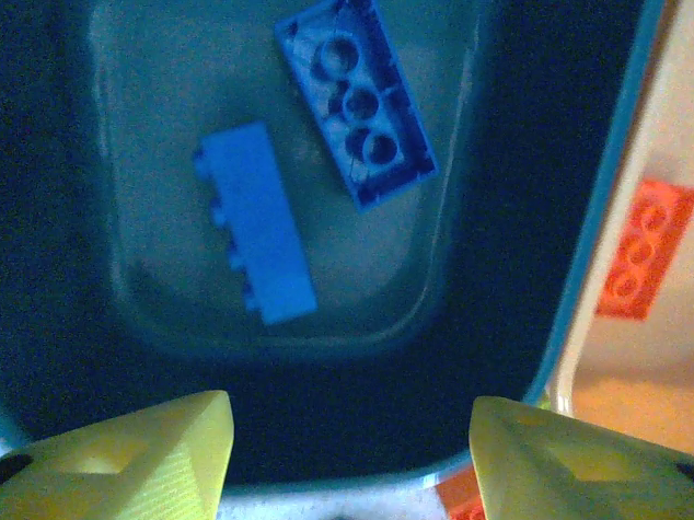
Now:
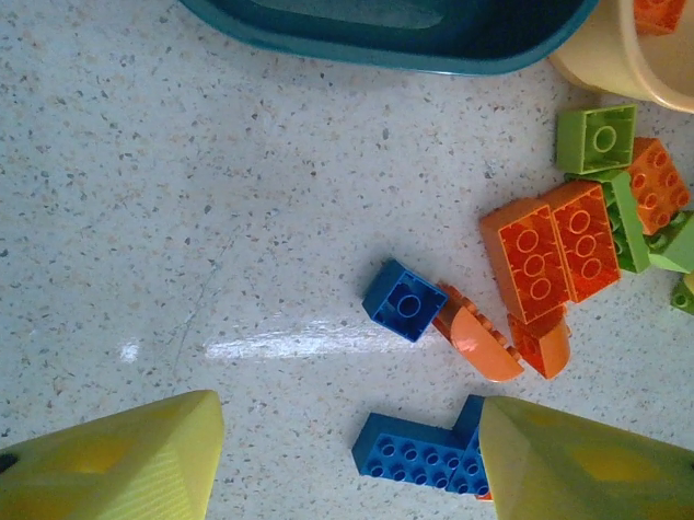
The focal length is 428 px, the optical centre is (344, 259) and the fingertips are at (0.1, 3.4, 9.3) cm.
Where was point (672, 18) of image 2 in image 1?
[642, 308]
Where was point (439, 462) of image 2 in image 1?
out of view
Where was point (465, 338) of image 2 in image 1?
out of view
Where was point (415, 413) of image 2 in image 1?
out of view
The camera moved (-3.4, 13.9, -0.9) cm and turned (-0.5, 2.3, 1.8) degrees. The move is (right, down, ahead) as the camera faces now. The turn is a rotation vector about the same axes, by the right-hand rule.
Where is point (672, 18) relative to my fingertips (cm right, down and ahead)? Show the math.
In image 1: (642, 308)
Lens distortion: small
Without the rotation = (642, 308) rotated by (0.5, -2.3, -1.8) degrees = (618, 294)
Disparity in y = 294 - 18 = 276 px
Pixels from centre = 294 - 259 = 35 px
Depth = (focal length * move down - pixels from centre * move ahead) / disparity = (428 * 13.9 - 35 * (-0.9)) / 276 = (5949.2 - (-31.5)) / 276 = 5980.7 / 276 = 21.7 cm
Right of the camera ~ 16.8 cm
Down from the camera ~ -12.4 cm
Offset = (right, down, depth) - fingertips = (16.8, -12.4, 21.7) - (0.1, 3.4, 9.3) = (16.7, -15.8, 12.4) cm
Between the fingers? no
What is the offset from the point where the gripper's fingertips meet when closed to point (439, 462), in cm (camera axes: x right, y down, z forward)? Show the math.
In image 1: out of view, so can't triangulate
Depth ~ 26.8 cm
Right of the camera = (x - centre x) * depth / focal length = (439 - 344) * 26.8 / 428 = 5.9 cm
Down from the camera = (y - centre y) * depth / focal length = (462 - 259) * 26.8 / 428 = 12.7 cm
Offset = (right, down, depth) - fingertips = (5.9, 12.7, 26.8) - (0.1, 3.4, 9.3) = (5.8, 9.3, 17.5) cm
Between the fingers? no
